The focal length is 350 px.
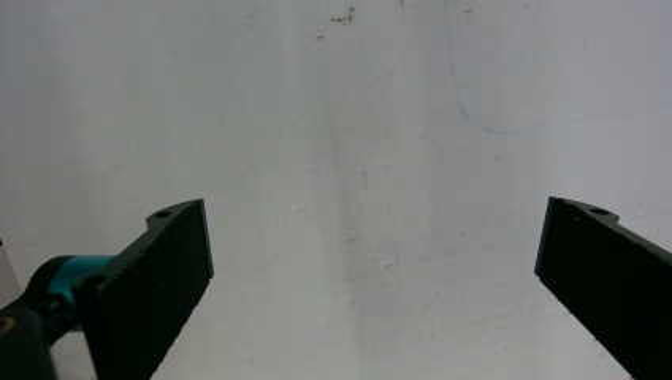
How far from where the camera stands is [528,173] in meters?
0.22

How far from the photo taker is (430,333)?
23.9cm

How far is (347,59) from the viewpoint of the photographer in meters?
0.20

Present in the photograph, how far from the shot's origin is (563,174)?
0.22 metres

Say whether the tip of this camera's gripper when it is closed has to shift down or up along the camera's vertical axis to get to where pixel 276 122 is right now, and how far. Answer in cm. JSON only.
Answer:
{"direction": "up", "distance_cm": 4.7}

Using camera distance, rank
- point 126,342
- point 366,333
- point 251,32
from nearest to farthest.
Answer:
1. point 126,342
2. point 251,32
3. point 366,333

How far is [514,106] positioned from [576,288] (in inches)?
6.12

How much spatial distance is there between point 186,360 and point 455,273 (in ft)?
0.64

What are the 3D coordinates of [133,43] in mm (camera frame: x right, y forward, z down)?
(-118, 200, -85)

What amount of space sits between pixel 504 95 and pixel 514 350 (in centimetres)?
17.6

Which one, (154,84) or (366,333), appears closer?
(154,84)

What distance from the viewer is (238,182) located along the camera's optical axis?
216 mm

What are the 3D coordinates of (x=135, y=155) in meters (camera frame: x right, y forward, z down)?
(-0.124, 0.212, -0.021)

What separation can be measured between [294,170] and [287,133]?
23 millimetres

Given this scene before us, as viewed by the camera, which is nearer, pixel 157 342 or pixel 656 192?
pixel 157 342

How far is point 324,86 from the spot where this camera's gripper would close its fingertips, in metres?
0.12

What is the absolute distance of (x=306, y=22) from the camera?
19.9 centimetres

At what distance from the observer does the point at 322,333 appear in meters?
0.24

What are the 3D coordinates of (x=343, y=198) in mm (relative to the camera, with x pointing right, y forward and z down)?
(5, 219, 6)

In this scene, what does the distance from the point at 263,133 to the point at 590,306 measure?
0.18m

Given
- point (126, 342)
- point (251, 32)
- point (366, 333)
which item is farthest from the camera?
point (366, 333)

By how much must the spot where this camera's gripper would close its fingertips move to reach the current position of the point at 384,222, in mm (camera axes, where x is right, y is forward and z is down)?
(23, 110, 15)

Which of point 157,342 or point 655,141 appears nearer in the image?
point 157,342

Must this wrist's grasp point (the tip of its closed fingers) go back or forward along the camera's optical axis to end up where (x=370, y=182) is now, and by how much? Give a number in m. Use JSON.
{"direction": "forward", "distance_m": 0.105}

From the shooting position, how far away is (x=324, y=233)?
0.22m

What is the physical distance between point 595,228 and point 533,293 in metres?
0.18

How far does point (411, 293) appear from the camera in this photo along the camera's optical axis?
0.23 m
